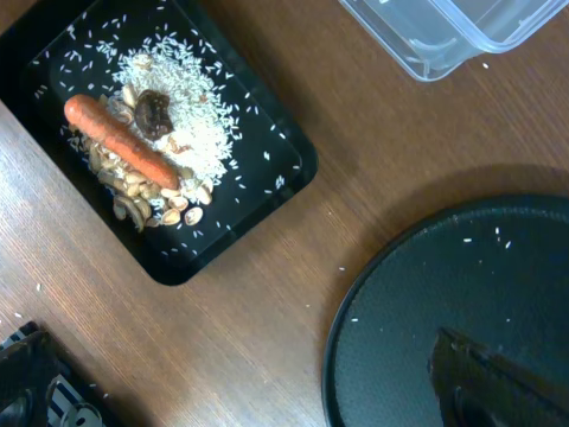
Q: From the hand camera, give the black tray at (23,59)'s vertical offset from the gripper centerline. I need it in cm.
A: up by 4.4 cm
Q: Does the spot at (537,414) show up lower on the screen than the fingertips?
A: yes
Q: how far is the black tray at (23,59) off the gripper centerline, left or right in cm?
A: left by 21.3 cm
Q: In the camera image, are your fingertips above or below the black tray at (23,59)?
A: below
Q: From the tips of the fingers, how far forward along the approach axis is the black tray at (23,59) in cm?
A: ~31.9 cm
